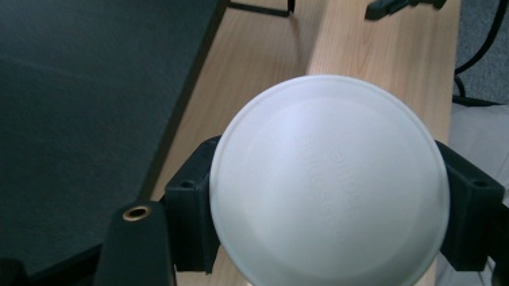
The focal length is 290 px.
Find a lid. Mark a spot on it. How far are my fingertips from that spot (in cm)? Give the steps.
Where the fingertips would meet: at (311, 155), depth ≈ 11.4 cm
Lid: at (331, 185), depth ≈ 7.9 cm
Ahead = object depth - fingertip depth = 7.9 - 11.4 = -3.5 cm
Right of the fingertips ≈ 0.2 cm
Down from the fingertips ≈ 0.6 cm
Total distance = sqrt(ahead^2 + right^2 + down^2) = sqrt((-3.5)^2 + 0.2^2 + 0.6^2) = 3.6 cm
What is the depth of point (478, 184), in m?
0.07
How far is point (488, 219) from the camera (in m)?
0.07
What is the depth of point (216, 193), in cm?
7.7
